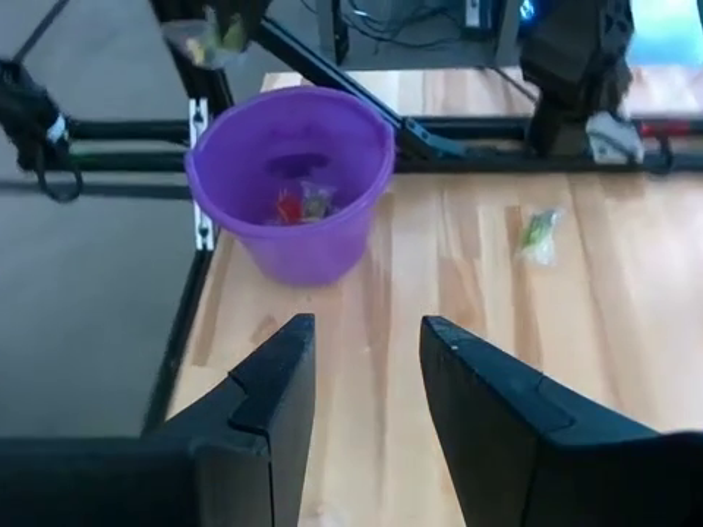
Question: Give me the depth of the green-wrapped sweet seen at (539,232). Report lengths in cm. Number only.
Answer: 47.7

Question: What distance separates the purple cup seen at (292,174) from the camera (cm)? Number only.
Answer: 48.7

Question: From the camera, how far is pixel (631,97) (cm)? Number only.
Answer: 57.8

Question: What is the distance between the camera and the wooden table seen at (631,337) (cm)? Number only.
Answer: 41.7

Question: Am I right that pixel (66,314) is closer to the camera than pixel (601,365), or not? (Y/N)
Answer: N

